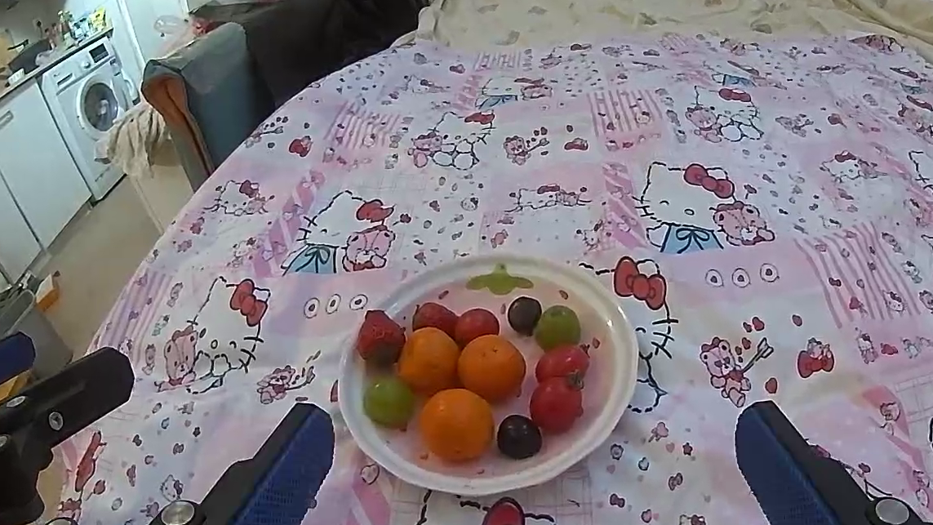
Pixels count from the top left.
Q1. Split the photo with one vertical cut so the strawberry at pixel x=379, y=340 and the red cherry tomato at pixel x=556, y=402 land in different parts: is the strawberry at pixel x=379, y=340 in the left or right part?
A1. left

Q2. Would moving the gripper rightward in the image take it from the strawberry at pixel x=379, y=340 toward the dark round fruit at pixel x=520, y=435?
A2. yes

